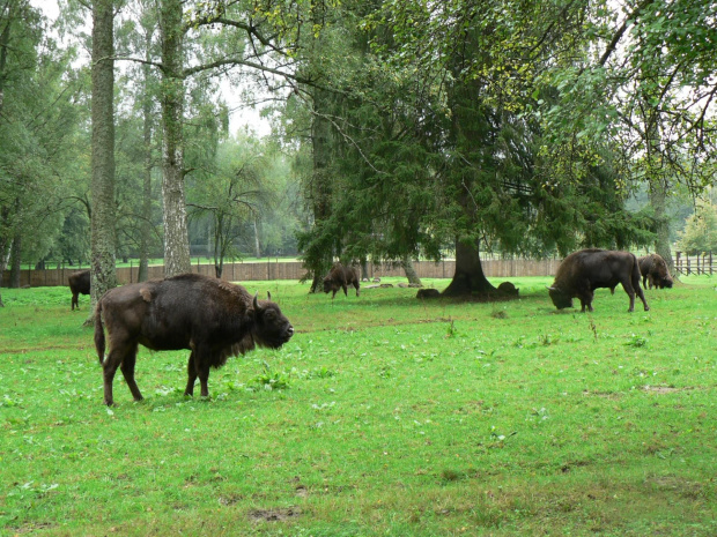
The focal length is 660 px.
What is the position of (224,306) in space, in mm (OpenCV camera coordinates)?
(-2135, 610, 10578)

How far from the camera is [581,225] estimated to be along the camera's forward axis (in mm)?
25109

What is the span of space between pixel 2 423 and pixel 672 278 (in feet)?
108

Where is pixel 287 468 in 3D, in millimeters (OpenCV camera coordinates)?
(-743, 2091, 6918)

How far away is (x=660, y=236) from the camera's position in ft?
112

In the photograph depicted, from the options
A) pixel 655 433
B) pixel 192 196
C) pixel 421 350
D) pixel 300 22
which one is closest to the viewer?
pixel 655 433

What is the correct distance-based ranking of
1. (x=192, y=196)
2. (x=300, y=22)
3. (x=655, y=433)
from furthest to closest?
(x=192, y=196), (x=300, y=22), (x=655, y=433)

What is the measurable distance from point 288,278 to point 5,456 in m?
65.6

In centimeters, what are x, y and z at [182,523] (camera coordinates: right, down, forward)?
(-145, 210, 544)

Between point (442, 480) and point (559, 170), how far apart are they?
21.1ft

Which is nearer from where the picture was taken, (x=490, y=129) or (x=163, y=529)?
(x=163, y=529)

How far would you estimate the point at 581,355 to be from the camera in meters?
13.0

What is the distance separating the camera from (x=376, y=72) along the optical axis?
21609mm

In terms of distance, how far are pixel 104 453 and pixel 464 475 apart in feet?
13.2

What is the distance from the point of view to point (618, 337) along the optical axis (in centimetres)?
1495

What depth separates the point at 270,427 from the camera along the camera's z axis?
8.48 metres

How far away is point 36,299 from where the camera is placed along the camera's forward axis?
40.0 meters

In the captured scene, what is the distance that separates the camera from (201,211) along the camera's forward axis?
45906 mm

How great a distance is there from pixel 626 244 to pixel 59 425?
2394 cm

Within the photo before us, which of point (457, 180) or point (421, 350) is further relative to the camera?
point (457, 180)

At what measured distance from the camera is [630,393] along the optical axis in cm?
964

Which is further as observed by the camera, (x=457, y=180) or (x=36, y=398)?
(x=457, y=180)

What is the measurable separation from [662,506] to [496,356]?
814cm
